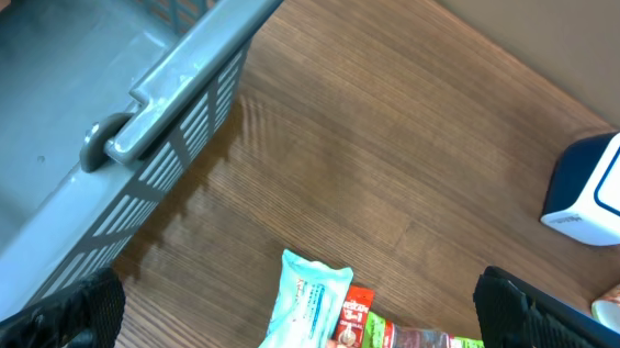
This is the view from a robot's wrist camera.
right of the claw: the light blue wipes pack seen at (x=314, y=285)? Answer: yes
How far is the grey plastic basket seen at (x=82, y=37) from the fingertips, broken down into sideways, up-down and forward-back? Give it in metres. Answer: left by 0.228 m; up by 0.026 m; forward by 0.316 m
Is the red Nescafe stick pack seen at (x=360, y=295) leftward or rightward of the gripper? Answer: right
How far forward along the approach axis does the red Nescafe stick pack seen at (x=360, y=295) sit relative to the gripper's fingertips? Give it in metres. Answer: 0.211 m
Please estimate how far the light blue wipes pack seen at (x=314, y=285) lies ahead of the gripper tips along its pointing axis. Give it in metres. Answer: 0.204 m
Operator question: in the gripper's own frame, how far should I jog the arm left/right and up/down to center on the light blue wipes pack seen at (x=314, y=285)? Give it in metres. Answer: right by 0.014 m; down by 0.206 m
